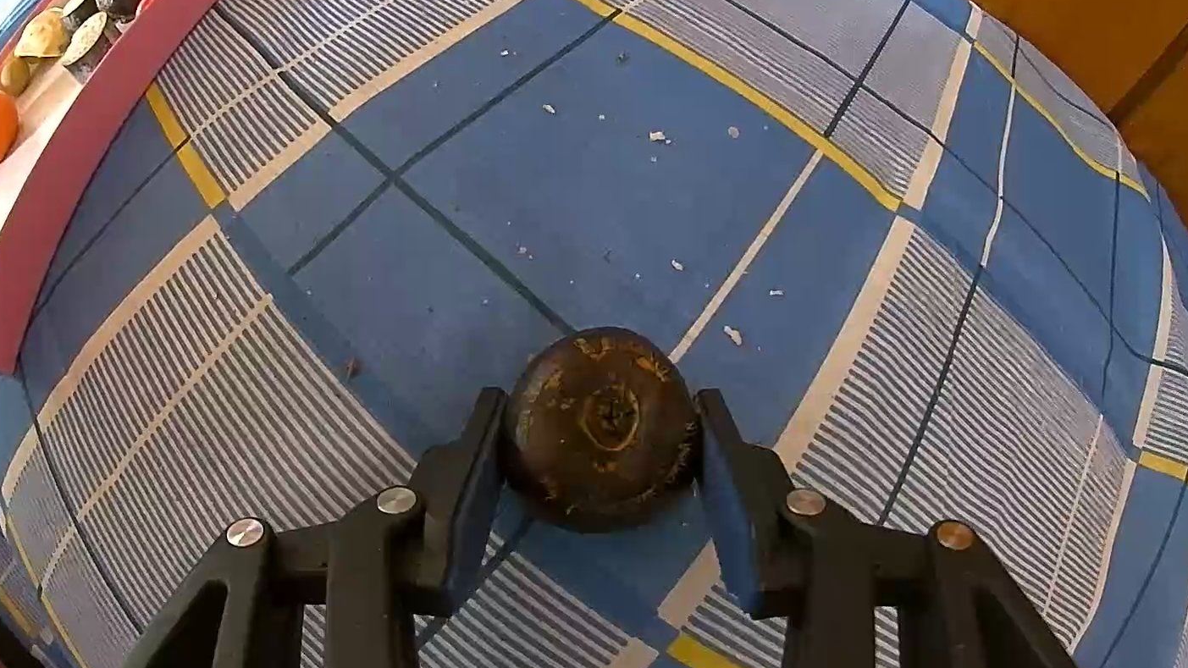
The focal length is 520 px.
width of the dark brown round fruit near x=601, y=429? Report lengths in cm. 4.0cm
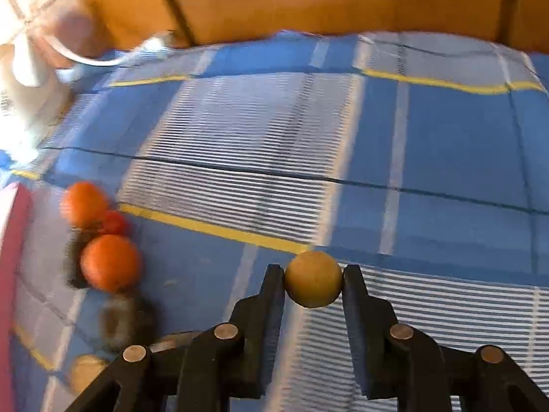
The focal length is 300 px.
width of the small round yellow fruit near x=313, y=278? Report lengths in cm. 2.1cm
